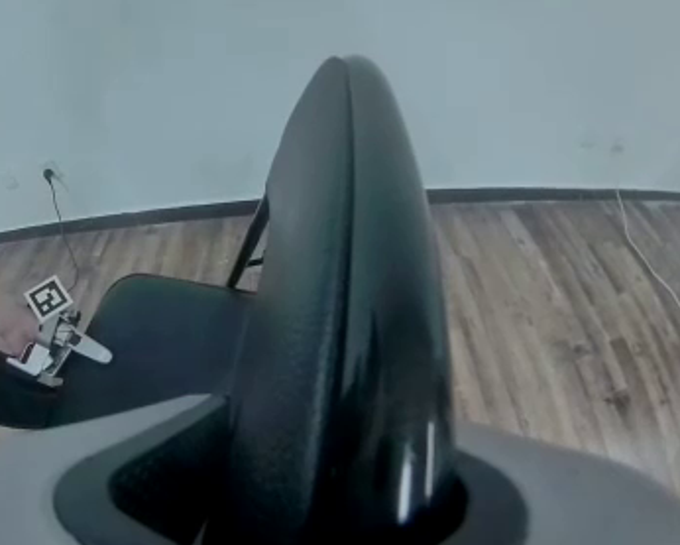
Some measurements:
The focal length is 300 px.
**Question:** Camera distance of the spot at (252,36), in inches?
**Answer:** approximately 25.8 in

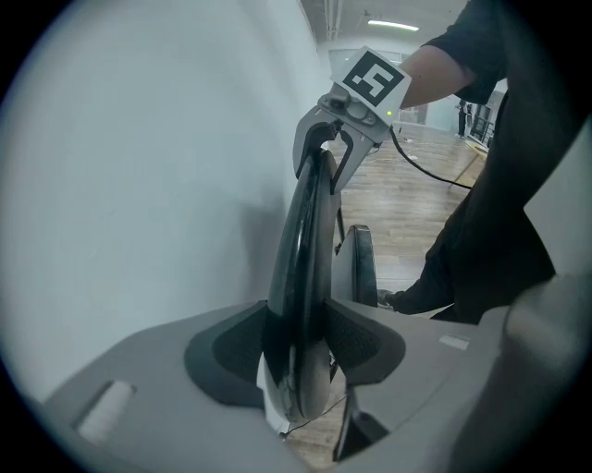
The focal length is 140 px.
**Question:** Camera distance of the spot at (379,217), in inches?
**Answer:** approximately 48.1 in

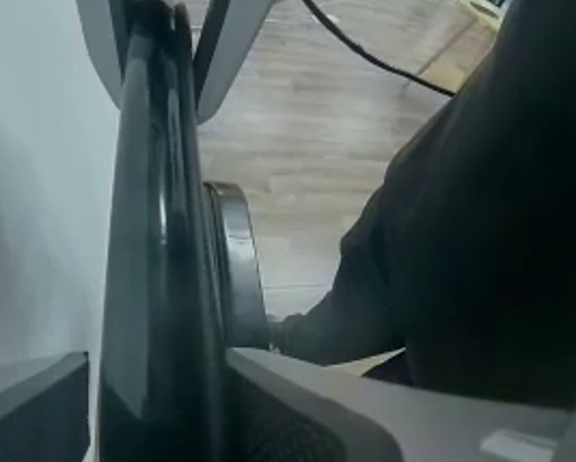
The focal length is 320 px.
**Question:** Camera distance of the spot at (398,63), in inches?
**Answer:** approximately 90.7 in

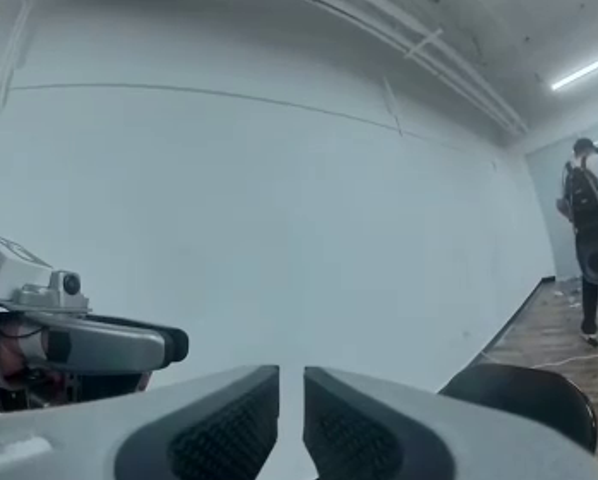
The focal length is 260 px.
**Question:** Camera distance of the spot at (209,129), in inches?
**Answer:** approximately 45.3 in

